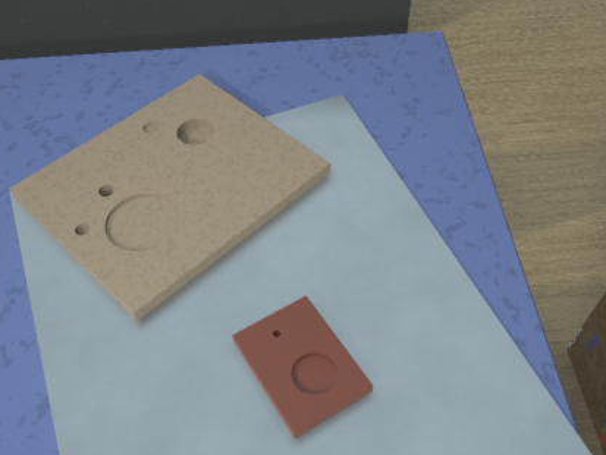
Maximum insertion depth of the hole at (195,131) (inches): 0.4
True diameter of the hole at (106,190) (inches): 0.5
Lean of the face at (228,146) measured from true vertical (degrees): 90
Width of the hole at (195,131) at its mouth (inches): 1.2
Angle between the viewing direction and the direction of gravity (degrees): 39
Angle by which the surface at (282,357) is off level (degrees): 0
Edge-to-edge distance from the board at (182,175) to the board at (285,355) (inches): 2.2
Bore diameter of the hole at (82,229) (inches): 0.4
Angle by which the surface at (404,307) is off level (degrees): 0
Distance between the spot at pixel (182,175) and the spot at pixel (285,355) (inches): 6.7
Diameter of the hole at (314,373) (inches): 1.1
